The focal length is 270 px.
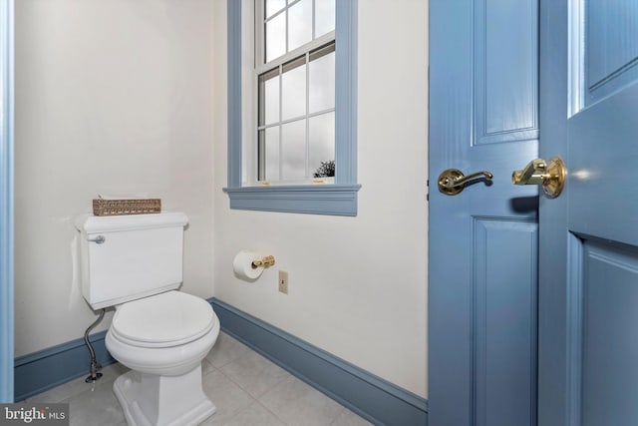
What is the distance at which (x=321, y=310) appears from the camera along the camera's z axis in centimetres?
130

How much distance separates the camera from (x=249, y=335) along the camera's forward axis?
5.44 feet

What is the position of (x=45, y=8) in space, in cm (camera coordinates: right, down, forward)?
(-127, -95, 124)

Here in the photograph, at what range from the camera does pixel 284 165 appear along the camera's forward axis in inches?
65.0

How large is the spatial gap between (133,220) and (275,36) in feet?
4.53

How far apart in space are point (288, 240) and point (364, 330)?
22.9 inches

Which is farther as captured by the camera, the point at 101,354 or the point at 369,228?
the point at 101,354

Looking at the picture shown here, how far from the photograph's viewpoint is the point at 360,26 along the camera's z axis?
1118mm

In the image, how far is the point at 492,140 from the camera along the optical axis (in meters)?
0.68

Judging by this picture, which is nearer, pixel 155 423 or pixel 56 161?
pixel 155 423

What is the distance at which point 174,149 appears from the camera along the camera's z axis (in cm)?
169

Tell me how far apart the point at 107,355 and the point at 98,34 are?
1719mm

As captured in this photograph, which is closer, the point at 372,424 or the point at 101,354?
the point at 372,424

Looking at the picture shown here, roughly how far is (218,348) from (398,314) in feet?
3.95

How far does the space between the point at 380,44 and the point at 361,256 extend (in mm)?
863

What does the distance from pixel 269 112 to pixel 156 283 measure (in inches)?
48.0

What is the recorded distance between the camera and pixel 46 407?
3.73 feet

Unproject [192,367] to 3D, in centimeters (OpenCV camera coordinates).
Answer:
(-51, 63, 108)

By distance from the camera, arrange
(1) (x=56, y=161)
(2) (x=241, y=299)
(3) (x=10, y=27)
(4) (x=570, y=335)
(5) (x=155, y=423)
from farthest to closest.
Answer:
(2) (x=241, y=299) > (1) (x=56, y=161) > (5) (x=155, y=423) > (3) (x=10, y=27) > (4) (x=570, y=335)

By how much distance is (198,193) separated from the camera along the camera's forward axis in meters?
1.81

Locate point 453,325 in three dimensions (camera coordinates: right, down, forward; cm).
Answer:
(38, 32, 76)

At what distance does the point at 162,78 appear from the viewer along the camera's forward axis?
163 cm

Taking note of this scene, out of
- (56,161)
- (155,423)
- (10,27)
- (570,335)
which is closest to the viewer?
(570,335)
